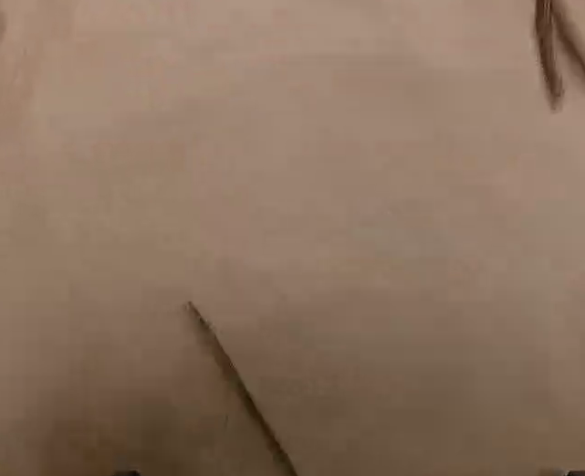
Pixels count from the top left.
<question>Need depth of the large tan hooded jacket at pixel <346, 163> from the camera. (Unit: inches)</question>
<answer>8</answer>
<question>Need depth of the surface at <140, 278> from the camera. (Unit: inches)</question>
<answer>7</answer>
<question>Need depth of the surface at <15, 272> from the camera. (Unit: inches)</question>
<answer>7</answer>
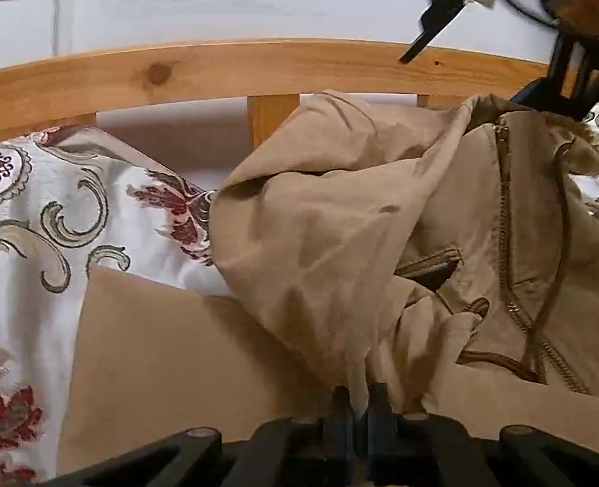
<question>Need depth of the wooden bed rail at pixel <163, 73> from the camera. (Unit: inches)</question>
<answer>15</answer>
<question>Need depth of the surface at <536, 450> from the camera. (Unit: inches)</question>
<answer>3</answer>
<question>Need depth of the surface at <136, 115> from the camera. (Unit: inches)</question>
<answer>16</answer>
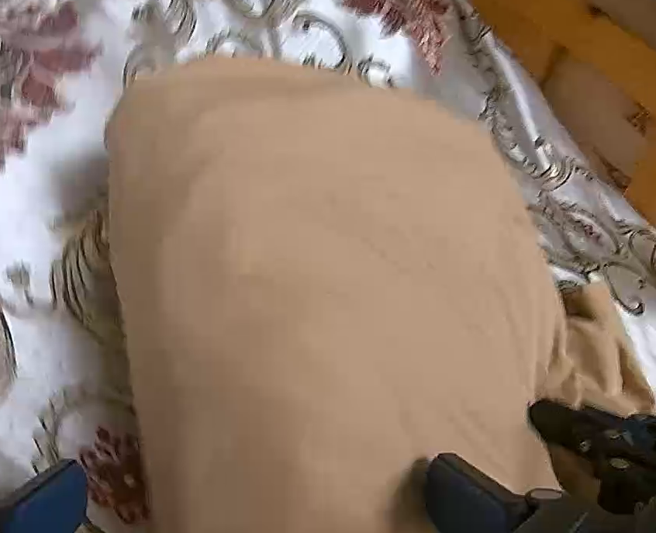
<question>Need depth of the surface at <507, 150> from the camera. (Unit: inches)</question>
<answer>20</answer>
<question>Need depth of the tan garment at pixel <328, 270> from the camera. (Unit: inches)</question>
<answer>6</answer>
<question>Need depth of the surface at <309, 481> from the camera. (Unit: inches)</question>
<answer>5</answer>
